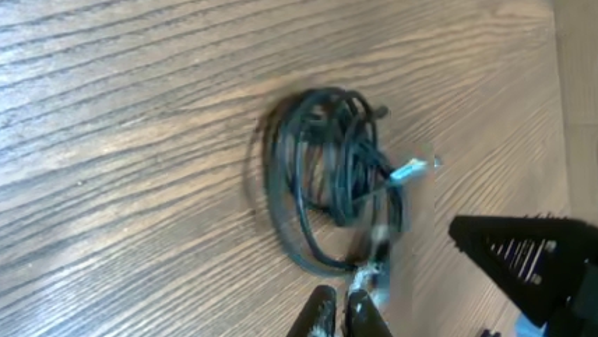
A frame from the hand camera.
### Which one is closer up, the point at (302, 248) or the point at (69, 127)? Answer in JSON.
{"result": "point at (69, 127)"}

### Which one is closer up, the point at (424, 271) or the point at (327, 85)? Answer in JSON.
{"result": "point at (327, 85)"}

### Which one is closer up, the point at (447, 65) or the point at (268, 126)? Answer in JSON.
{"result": "point at (268, 126)"}

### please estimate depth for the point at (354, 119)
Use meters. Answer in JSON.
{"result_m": 0.332}

